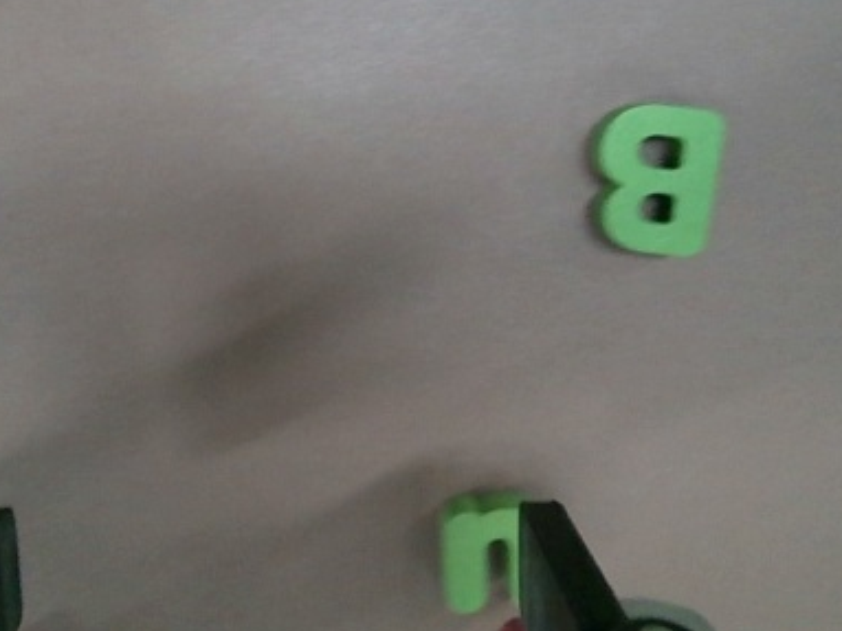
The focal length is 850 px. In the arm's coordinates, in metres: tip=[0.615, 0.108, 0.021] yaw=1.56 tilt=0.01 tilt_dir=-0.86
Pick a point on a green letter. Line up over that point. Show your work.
Green letter: at (656, 205)
Where the gripper would land: (277, 459)
Gap right in the picture: about 0.083 m
Gap up in the picture: about 0.056 m
Picture right, in the arm's axes = (cos(yaw), sin(yaw)) = (cos(1.56), sin(1.56)) = (0.011, 1.000)
Picture up, in the arm's axes = (-sin(yaw), cos(yaw)) = (-1.000, 0.011)
Move = gap right * picture right + gap up * picture up = 0.083 * (0.011, 1.000) + 0.056 * (-1.000, 0.011) = (-0.055, 0.084) m
Target = tip + move = (0.615, 0.108) + (-0.055, 0.084) = (0.560, 0.192) m
Distance to move = sqrt((-0.055)^2 + 0.084^2) = 0.100 m
Lined up to begin with (within 0.02 m)? 0.100 >= 0.02, so no
